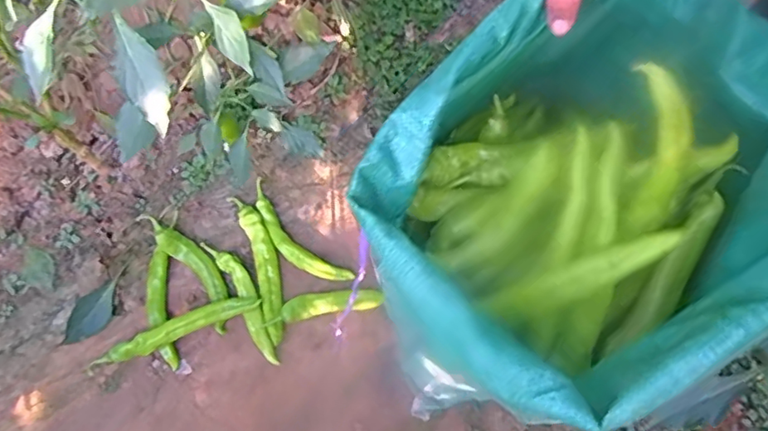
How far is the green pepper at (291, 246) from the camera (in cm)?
102.5
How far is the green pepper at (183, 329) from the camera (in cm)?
95.4
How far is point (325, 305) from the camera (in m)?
0.956
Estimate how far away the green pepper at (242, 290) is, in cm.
99.1
